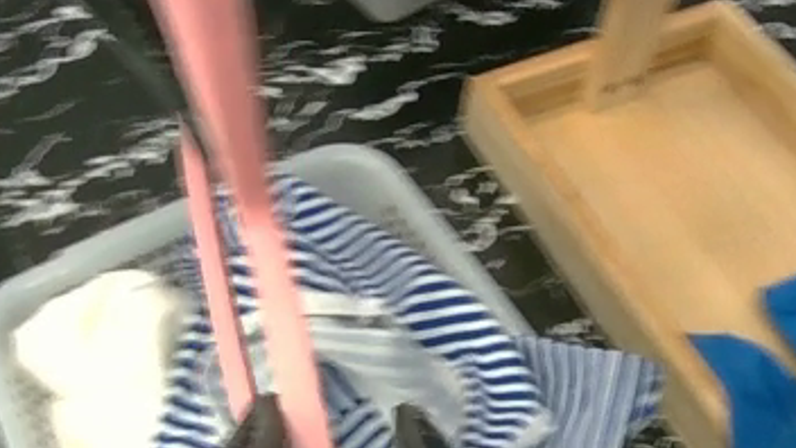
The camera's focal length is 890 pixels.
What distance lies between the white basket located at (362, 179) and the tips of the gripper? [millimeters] 407
